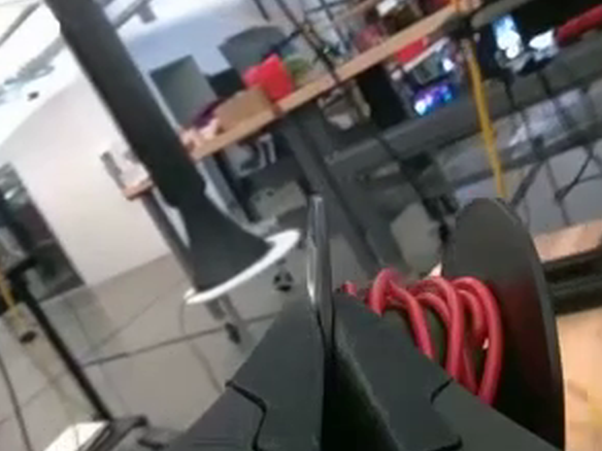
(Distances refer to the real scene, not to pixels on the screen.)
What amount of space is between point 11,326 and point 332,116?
150.0 cm

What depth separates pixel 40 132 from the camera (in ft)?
18.137

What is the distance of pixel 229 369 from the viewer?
3.090 m

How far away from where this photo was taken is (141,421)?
282.7cm

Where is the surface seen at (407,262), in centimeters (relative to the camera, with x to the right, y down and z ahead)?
(44.0, 15.4, 284.3)

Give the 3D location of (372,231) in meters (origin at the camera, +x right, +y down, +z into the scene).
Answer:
(0.277, 0.023, 2.678)

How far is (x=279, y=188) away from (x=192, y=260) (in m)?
1.728

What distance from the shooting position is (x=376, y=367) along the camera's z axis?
0.078m

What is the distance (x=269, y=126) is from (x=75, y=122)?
11.451 feet

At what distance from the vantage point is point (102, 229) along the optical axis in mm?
5672

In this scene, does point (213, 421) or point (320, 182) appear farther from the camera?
point (320, 182)

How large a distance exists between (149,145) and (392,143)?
977 millimetres

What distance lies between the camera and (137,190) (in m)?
3.137

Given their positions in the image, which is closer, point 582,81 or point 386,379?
point 386,379

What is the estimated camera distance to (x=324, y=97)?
2578 mm

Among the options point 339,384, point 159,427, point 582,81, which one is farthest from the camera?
point 159,427

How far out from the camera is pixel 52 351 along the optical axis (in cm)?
279.3
